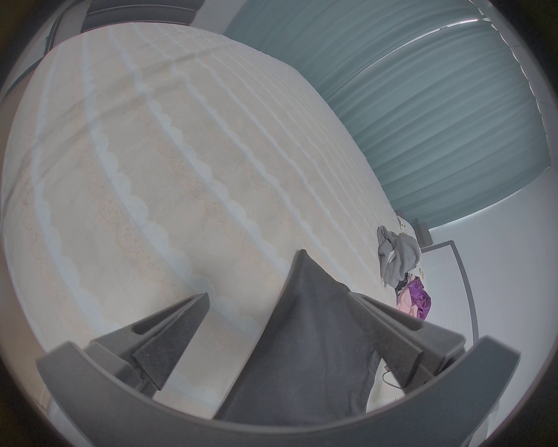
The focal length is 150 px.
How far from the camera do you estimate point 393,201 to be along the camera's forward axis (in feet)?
4.330

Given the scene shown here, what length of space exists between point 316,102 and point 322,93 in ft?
2.340

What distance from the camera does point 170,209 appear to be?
114mm

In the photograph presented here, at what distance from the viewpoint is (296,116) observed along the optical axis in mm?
361

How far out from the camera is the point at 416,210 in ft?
4.045

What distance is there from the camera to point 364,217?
423mm

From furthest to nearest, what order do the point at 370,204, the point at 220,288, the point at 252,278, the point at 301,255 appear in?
the point at 370,204, the point at 301,255, the point at 252,278, the point at 220,288

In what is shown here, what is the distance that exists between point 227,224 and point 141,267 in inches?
3.36

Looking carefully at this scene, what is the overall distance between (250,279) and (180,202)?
0.322 feet

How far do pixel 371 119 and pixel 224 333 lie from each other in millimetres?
1597

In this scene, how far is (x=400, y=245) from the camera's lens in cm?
41.4

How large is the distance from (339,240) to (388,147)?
54.35 inches

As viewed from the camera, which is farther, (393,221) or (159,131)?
(393,221)

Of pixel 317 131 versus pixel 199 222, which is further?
pixel 317 131

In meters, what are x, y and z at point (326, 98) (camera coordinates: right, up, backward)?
(0.442, 1.126, -1.080)

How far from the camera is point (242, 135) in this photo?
20.2 centimetres

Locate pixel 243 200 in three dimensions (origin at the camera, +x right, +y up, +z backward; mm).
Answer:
(-39, 26, -168)

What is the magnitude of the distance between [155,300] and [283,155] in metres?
0.260

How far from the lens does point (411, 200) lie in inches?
47.59

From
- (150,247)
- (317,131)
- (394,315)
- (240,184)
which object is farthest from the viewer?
(317,131)

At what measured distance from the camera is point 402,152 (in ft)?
3.366

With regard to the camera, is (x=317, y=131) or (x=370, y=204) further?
(x=370, y=204)

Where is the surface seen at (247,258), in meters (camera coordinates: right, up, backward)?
(-0.031, -0.035, -0.148)
